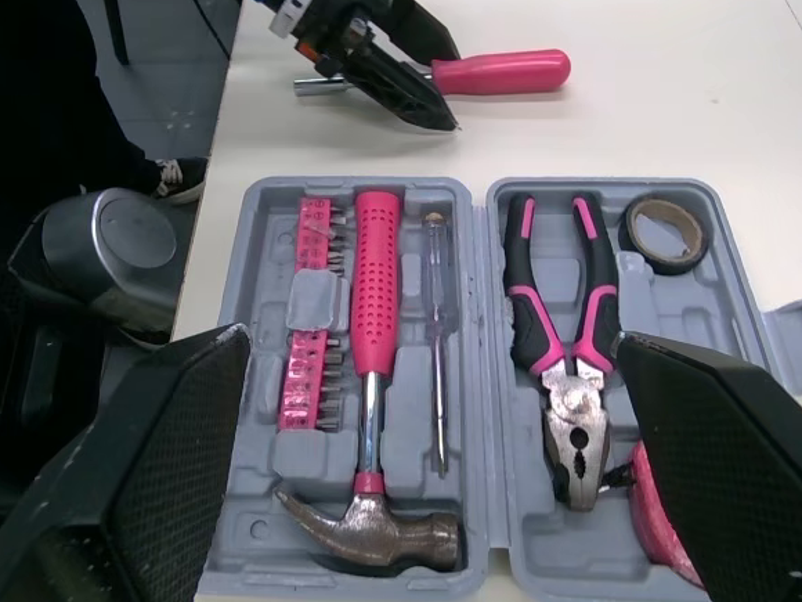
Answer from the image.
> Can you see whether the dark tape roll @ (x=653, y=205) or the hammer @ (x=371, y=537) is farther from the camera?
The dark tape roll is the more distant one.
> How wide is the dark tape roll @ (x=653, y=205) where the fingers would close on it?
Maybe 4.3 cm.
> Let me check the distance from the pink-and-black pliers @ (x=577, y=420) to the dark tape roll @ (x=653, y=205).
~12.6 cm
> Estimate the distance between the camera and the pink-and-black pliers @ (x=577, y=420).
Around 21.9 cm.
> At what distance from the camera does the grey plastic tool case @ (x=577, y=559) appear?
Depth: 20.7 cm.
